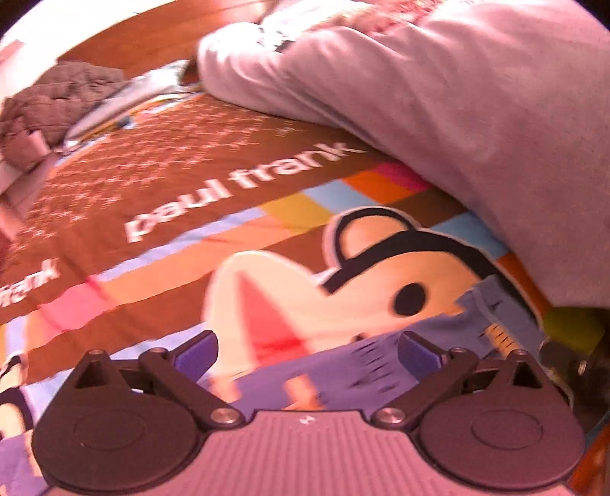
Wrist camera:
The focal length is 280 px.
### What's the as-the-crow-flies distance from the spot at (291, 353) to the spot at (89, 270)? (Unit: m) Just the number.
0.341

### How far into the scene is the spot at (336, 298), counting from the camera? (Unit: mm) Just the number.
273

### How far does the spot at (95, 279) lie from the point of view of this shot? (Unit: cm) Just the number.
32.3

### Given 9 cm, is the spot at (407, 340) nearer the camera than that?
No

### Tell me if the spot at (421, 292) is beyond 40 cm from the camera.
No

